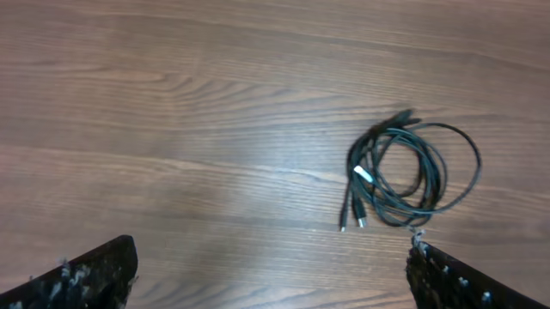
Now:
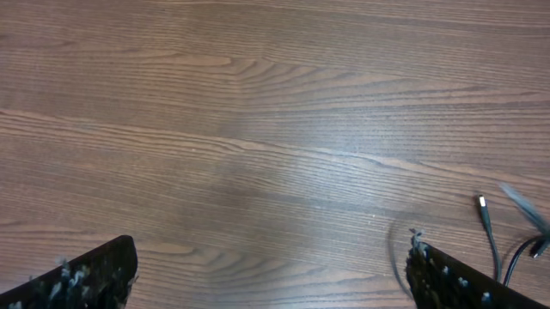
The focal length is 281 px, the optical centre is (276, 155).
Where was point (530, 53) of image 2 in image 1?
[443, 74]
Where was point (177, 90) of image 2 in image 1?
[103, 108]
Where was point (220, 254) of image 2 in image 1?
[156, 283]
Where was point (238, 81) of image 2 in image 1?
[172, 98]
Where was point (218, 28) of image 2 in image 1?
[149, 42]
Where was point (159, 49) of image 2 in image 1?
[81, 62]
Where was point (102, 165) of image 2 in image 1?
[11, 194]
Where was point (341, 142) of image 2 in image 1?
[280, 158]
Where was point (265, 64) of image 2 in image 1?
[200, 81]
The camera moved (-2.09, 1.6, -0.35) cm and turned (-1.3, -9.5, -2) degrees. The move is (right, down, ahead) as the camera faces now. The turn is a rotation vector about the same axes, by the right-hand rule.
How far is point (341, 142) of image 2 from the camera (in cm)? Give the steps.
Match in image 1: (280, 158)
Lens distortion: small
With the camera's turn undone = (280, 158) rotated by (1.3, 9.5, 2) degrees = (327, 153)
Disparity in x = 327 - 341 = -14 px
Pixels from centre = 327 - 276 = 51 px
Depth = (focal length × move right - pixels from centre × move ahead) / disparity = (281 × (-2.09) - 51 × (-0.35)) / (-14) = (-587.29 - (-17.85)) / (-14) = -569.44 / (-14) = 40.7 cm
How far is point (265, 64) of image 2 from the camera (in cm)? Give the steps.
Match in image 1: (200, 81)
Lens distortion: small
With the camera's turn undone = (200, 81) rotated by (1.3, 9.5, 2) degrees = (251, 75)
Disparity in x = 251 - 265 = -14 px
Pixels from centre = 251 - 276 = -25 px
Depth = (focal length × move right - pixels from centre × move ahead) / disparity = (281 × (-2.09) - (-25) × (-0.35)) / (-14) = (-587.29 - 8.75) / (-14) = -596.04 / (-14) = 42.6 cm
